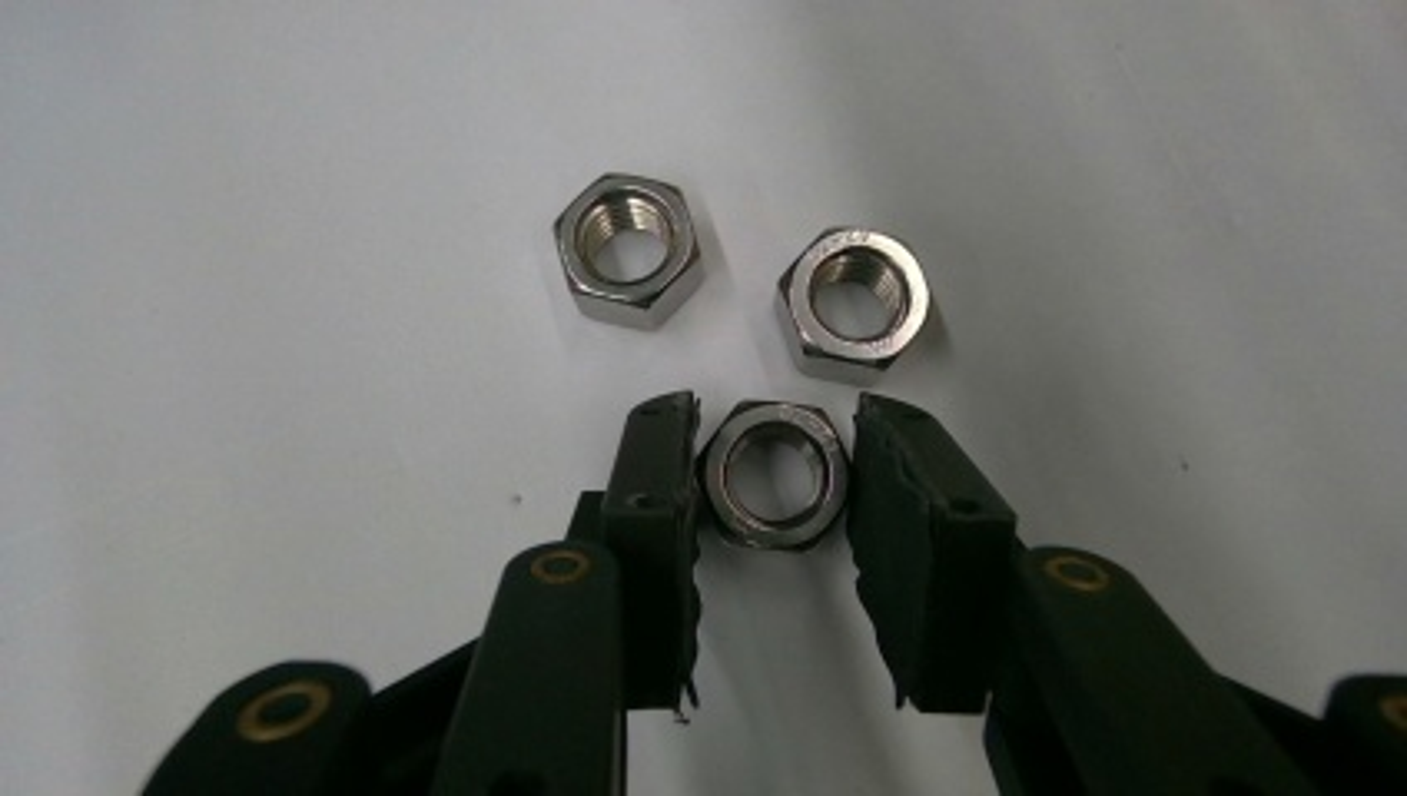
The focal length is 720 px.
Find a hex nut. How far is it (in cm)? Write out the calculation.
Location: (764, 422)
Edges: (773, 402), (773, 548)
Apparent size = 548 - 402 = 146 px
True size ≈ 1.8 cm
Distance from the camera = focal length × true size / apparent size = 720 × 1.8 / 146 = 8.9 cm
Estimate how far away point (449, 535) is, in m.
0.111
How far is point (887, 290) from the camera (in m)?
0.114
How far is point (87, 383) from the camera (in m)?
0.118
